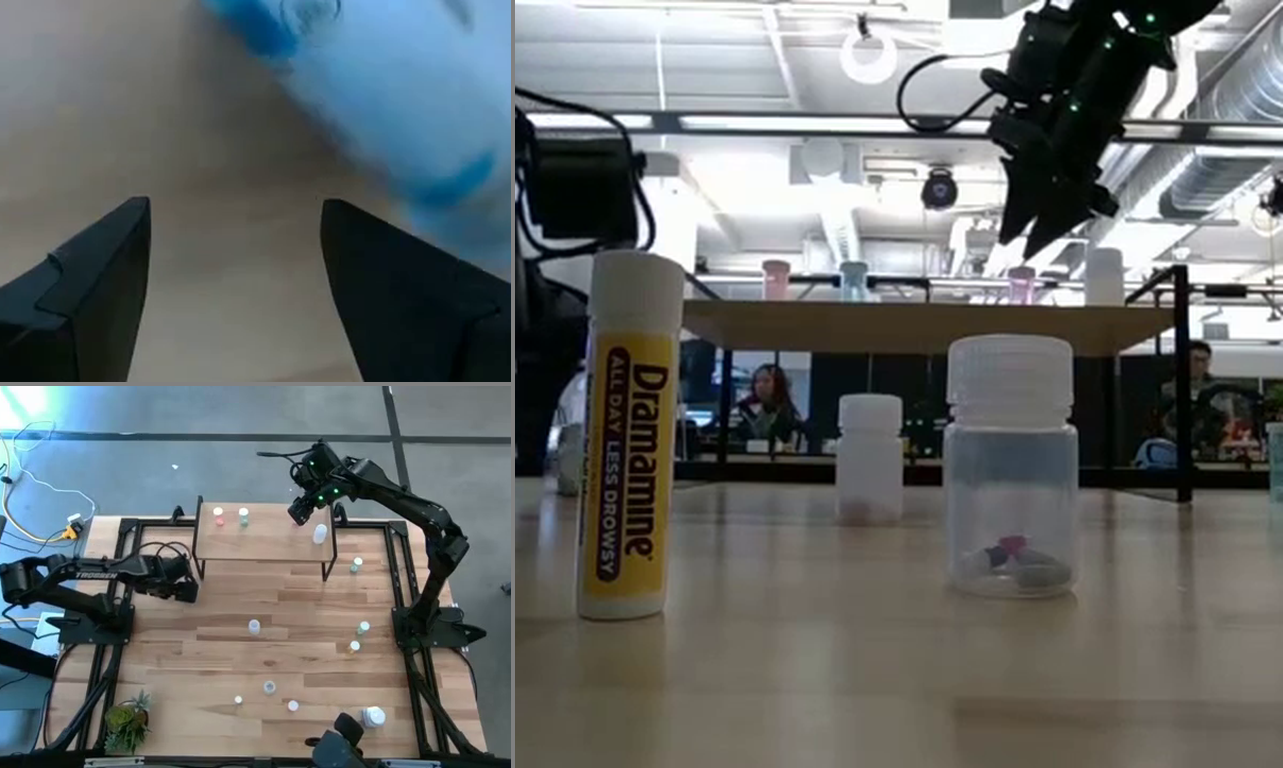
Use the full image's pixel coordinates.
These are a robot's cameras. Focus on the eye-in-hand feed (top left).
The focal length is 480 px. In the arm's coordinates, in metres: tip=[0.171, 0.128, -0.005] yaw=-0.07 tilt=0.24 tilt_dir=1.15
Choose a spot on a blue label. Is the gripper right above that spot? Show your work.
Blue label: pixel (421, 61)
Where the gripper would land: (237, 207)
Error right in the image: about 0.019 m
Error up in the image: about 0.035 m
Image right, in the arm's axes = (cos(yaw), sin(yaw)) = (cos(-0.07), sin(-0.07)) = (0.998, -0.070)
Image up, in the arm's axes = (-sin(yaw), cos(yaw)) = (0.070, 0.998)
Move = error right * image right + error up * image up = 0.019 * (0.998, -0.070) + 0.035 * (0.070, 0.998) = (0.021, 0.034) m
Target = tip + move = (0.171, 0.128) + (0.021, 0.034) = (0.192, 0.162) m
Distance to move = sqrt(0.021^2 + 0.034^2) = 0.040 m
Lined up (within 0.02 m)? 0.040 >= 0.02, so no
